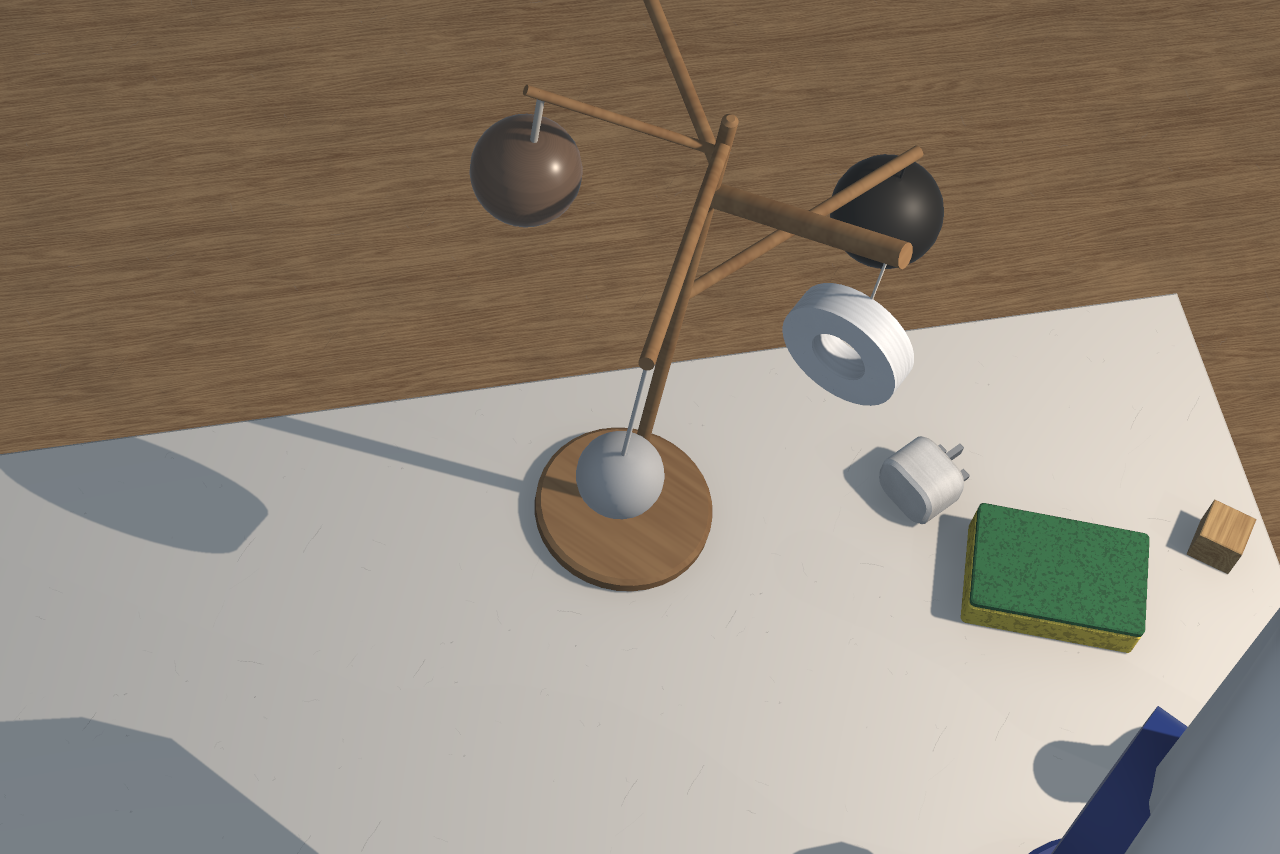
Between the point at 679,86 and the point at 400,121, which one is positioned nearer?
the point at 679,86

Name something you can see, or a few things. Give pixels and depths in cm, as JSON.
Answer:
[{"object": "sponge", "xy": [1055, 578], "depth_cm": 166.6}]

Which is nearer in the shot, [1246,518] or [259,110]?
[1246,518]

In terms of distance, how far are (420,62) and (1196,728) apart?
1.77 meters

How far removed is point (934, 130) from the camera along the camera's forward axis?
2980 millimetres

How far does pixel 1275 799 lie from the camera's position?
1112mm

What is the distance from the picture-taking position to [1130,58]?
306.7 centimetres

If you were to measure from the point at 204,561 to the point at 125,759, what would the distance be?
0.444 ft

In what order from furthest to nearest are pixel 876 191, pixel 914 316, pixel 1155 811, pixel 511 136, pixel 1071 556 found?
1. pixel 914 316
2. pixel 1071 556
3. pixel 876 191
4. pixel 511 136
5. pixel 1155 811

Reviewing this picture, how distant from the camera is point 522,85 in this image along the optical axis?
9.631 feet

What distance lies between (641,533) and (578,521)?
4.0 cm

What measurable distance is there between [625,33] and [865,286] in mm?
404

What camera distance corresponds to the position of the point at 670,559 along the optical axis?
1655mm

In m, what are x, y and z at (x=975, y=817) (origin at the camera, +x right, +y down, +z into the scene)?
(0.201, 0.234, 1.613)

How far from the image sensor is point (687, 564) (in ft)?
5.44

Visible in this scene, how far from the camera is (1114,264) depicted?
9.591ft

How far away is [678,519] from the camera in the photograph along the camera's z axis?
65.73 inches

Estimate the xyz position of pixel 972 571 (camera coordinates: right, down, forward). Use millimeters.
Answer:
(206, 89, 1664)
